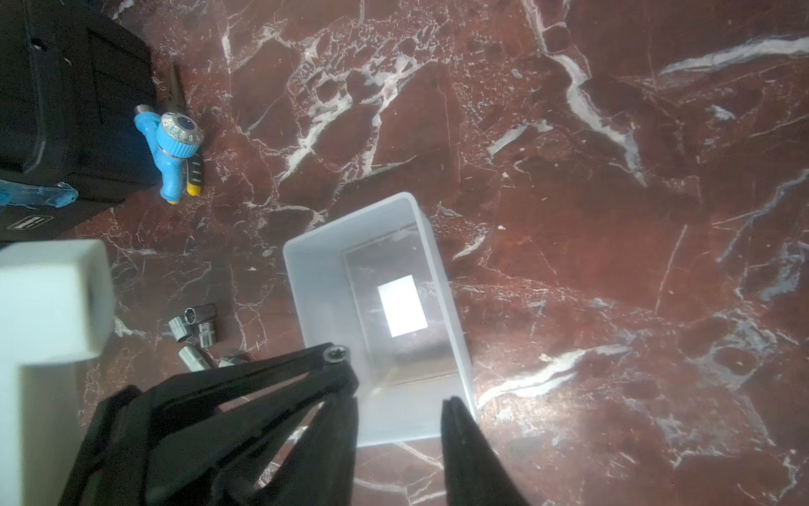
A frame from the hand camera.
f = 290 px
(1) Could you estimate how far the translucent storage box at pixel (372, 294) is from the fingertips of the gripper? Use a full sentence.
Solution: The translucent storage box sits 17.7 centimeters from the gripper's fingertips.
(2) Tell me whether the jaws would still fall short of the white label at pixel (405, 318) once pushed 9.7 centimeters along their axis. Write 1 for yes and 0 for no.
Solution: 1
(3) how far sideways is the white label at pixel (405, 318) from the tool tip
Use a full sentence.
Solution: The arm's lateral step to align the jaws with the white label at pixel (405, 318) is 0.6 centimeters right.
